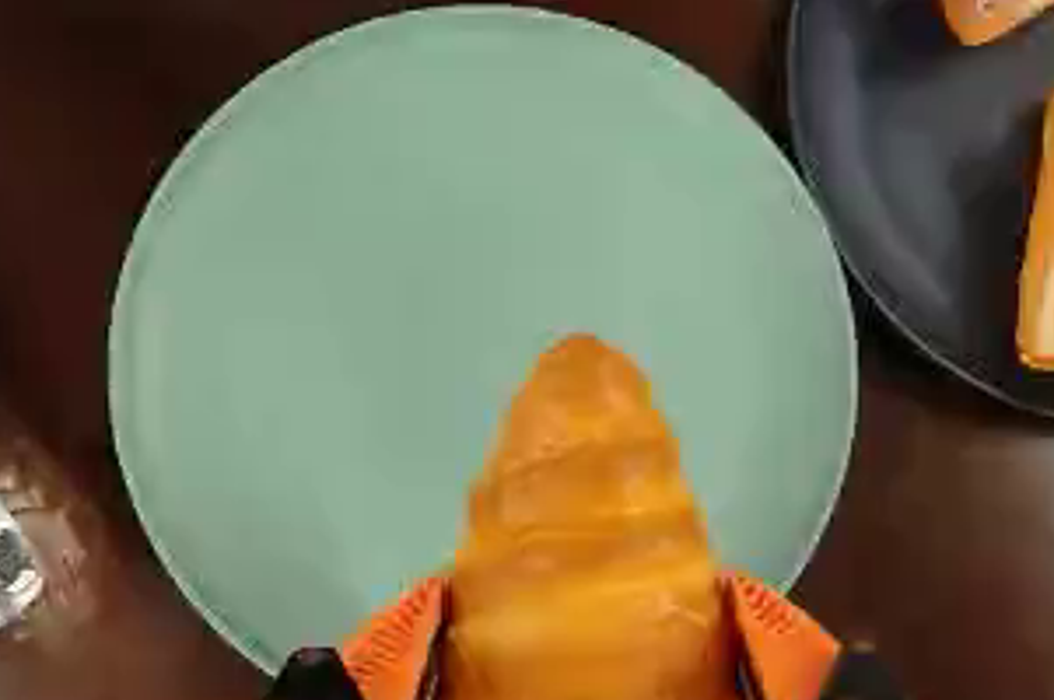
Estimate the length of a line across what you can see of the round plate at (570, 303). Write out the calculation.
True size: about 25.3 cm
Edge pixels: (111, 379), (837, 260)
Size in the image = sqrt((837 - 111)^2 + (379 - 260)^2) = 736 px
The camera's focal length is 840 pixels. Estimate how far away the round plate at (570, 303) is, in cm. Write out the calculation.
Distance from the camera = focal length * true size / size in the image = 840 * 25.3 / 736 = 28.9 cm
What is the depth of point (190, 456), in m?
0.282
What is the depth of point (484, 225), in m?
0.303
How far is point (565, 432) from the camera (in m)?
0.177
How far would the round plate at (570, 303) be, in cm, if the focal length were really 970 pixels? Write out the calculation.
Distance from the camera = focal length * true size / size in the image = 970 * 25.3 / 736 = 33.3 cm
